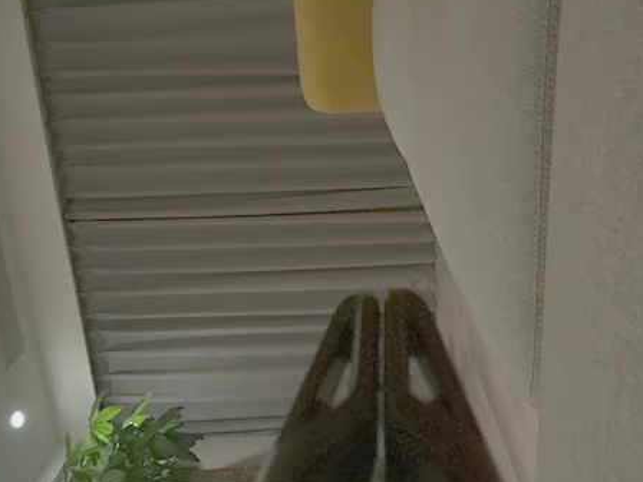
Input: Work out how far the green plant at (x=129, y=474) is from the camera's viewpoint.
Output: The green plant at (x=129, y=474) sits about 3365 mm away.
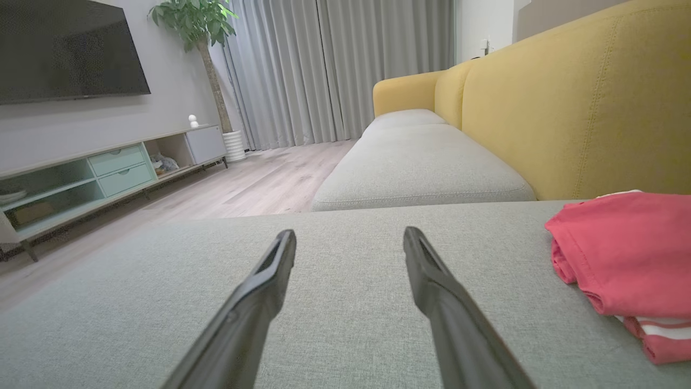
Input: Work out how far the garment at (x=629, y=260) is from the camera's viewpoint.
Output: The garment at (x=629, y=260) sits about 220 mm away.
